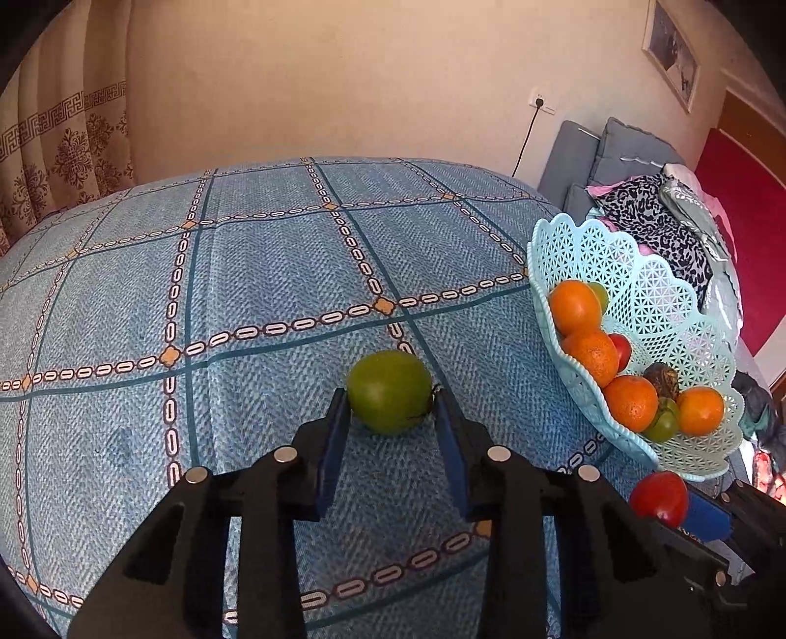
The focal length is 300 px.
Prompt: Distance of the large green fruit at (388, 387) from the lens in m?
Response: 0.110 meters

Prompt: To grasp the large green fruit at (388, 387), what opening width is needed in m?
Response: 0.033 meters

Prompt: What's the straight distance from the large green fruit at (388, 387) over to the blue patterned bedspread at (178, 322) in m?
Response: 0.126 meters

